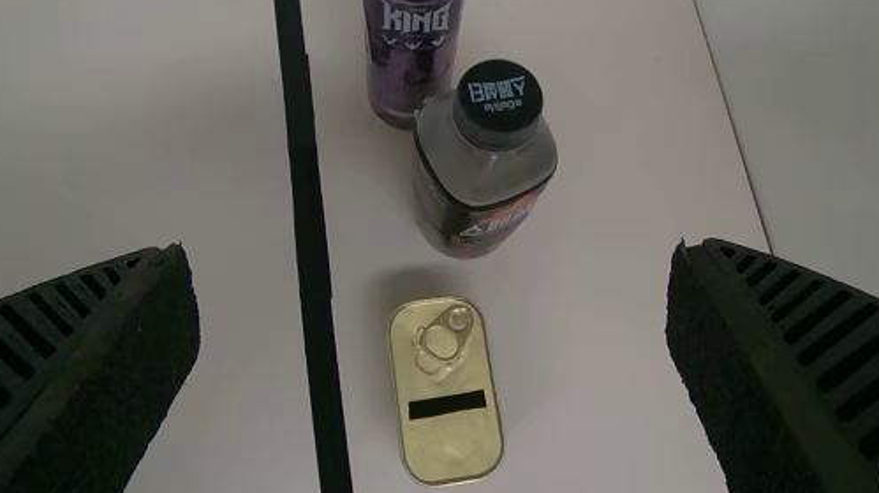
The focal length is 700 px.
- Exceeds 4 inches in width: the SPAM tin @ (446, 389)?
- No
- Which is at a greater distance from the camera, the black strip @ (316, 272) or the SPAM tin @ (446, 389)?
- The black strip
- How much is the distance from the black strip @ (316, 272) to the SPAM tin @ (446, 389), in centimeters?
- 12.0 centimeters
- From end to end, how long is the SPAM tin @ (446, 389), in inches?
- 4.0 inches
